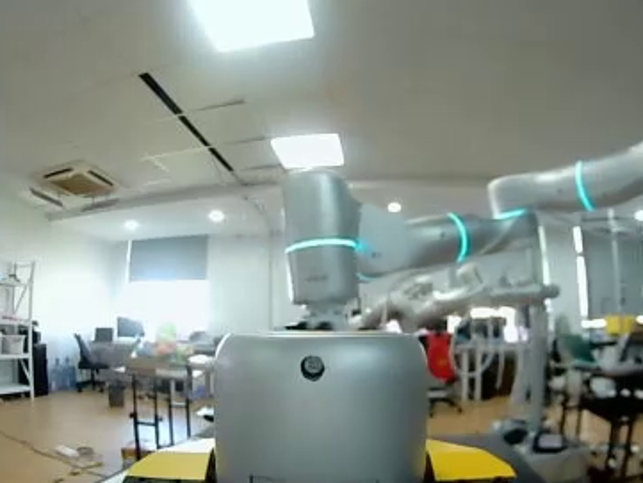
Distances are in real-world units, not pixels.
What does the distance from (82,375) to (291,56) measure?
517.2cm

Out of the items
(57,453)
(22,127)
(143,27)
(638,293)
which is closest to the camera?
(143,27)

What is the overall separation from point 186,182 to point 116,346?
257.5 cm

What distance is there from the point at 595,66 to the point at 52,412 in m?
5.79

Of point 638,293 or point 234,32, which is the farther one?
point 638,293

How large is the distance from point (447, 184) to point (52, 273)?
17.556ft

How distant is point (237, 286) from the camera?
507.4 cm

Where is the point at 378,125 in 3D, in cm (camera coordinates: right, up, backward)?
(47.2, 98.1, -305.2)

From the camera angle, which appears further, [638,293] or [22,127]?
[638,293]

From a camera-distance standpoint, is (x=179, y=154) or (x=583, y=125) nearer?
(x=583, y=125)

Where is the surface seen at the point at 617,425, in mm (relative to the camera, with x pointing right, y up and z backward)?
(1731, -1010, -1493)

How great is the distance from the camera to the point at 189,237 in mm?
5294

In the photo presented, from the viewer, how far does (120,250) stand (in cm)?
545.7

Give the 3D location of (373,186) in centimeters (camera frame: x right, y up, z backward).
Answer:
(56.5, 61.3, -411.0)

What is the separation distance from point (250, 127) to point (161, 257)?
119.82 inches

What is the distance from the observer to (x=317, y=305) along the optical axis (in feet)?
1.61

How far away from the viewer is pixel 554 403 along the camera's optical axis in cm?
274.5

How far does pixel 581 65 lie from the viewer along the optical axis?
1.92m

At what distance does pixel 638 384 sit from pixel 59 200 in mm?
6103

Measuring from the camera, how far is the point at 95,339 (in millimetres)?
4773

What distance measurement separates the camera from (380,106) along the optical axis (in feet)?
9.08

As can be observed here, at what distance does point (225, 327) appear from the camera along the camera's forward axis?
492.3 centimetres

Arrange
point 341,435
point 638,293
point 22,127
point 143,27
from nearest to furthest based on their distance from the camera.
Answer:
point 341,435 < point 143,27 < point 22,127 < point 638,293
